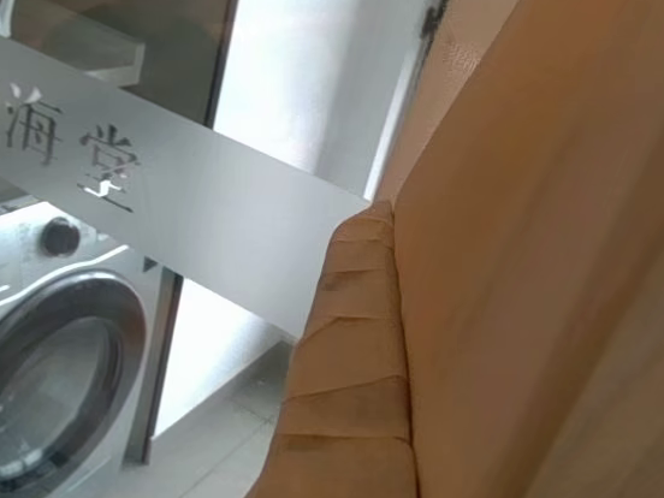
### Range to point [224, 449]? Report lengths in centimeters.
Roughly 180.6 centimeters from the viewpoint.

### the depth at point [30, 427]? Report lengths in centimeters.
About 124.0 centimeters from the camera.

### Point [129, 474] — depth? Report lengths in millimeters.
I'd say 1677 millimeters.

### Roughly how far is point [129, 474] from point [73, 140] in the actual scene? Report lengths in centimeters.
It comes to 145.5 centimeters.

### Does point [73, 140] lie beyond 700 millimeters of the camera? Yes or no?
No

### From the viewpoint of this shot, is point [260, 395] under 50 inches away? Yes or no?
No

